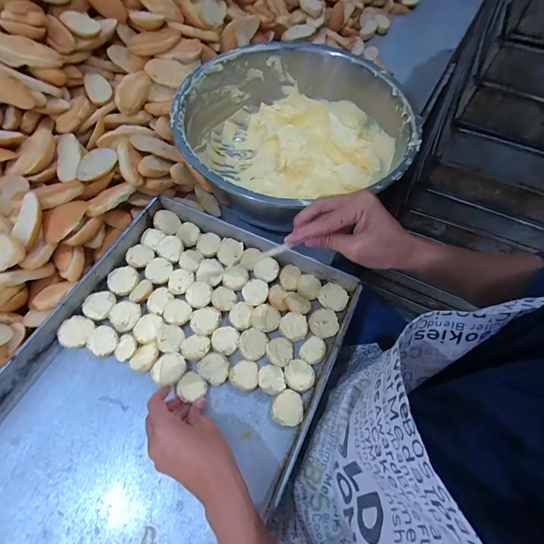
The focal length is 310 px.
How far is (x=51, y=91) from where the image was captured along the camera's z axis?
49.1 cm

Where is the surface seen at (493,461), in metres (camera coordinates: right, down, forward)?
(0.113, 0.097, 0.159)

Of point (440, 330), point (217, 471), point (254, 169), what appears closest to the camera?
point (440, 330)

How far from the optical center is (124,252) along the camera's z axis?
48.0 cm

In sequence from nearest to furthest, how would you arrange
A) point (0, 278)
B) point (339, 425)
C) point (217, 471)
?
point (217, 471) → point (339, 425) → point (0, 278)

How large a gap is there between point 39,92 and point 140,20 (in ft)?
0.721

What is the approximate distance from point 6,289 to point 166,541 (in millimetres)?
360

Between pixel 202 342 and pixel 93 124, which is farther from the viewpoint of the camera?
pixel 93 124

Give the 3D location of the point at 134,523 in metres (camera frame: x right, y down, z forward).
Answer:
(-0.158, 0.290, 0.357)

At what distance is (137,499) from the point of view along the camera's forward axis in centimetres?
36.8

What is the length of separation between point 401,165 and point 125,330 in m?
0.465

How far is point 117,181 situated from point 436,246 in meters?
0.478

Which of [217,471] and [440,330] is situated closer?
[440,330]

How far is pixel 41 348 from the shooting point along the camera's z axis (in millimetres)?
411

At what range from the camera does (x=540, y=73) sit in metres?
0.355

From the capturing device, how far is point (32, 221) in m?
0.411

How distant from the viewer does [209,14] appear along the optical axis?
0.590m

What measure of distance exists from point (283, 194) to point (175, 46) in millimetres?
318

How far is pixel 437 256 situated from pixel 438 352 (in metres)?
0.138

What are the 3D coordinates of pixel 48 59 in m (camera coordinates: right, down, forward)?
(-0.339, -0.322, 0.470)

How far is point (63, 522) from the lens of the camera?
355 millimetres

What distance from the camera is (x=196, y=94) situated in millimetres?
534

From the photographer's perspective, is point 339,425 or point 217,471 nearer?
point 217,471
